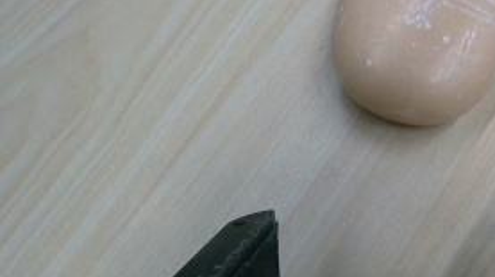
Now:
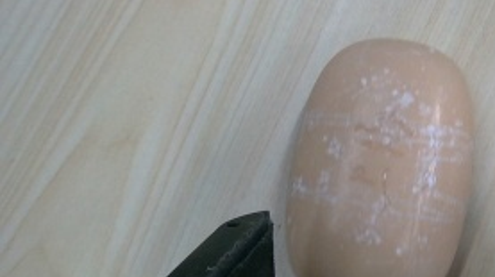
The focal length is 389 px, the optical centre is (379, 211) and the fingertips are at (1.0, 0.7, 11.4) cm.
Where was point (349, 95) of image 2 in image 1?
out of view
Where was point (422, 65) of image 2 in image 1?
out of view
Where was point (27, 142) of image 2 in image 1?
out of view
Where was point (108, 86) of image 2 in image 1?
out of view
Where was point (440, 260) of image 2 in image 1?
[483, 62]
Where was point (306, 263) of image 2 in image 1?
[351, 43]
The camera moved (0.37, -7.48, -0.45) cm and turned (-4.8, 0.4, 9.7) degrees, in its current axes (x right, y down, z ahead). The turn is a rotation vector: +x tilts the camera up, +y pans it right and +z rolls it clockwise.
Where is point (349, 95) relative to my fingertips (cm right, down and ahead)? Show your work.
Match in image 1: out of view, so can't triangulate
Depth ≈ 12.1 cm
Right of the camera = (x − centre x) × depth ÷ focal length = (349 − 379) × 12.1 ÷ 389 = -0.9 cm
Down from the camera = (y − centre y) × depth ÷ focal length = (95 − 211) × 12.1 ÷ 389 = -3.6 cm
Offset = (right, down, depth) − fingertips = (-0.9, -3.6, 12.1) − (1.0, 0.7, 11.4) = (-1.9, -4.3, 0.7) cm
Between the fingers? no
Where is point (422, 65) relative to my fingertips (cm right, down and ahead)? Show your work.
Match in image 1: out of view, so can't triangulate
Depth ≈ 12.3 cm
Right of the camera = (x − centre x) × depth ÷ focal length = (422 − 379) × 12.3 ÷ 389 = 1.4 cm
Down from the camera = (y − centre y) × depth ÷ focal length = (65 − 211) × 12.3 ÷ 389 = -4.6 cm
Offset = (right, down, depth) − fingertips = (1.4, -4.6, 12.3) − (1.0, 0.7, 11.4) = (0.4, -5.3, 0.9) cm
Between the fingers? no
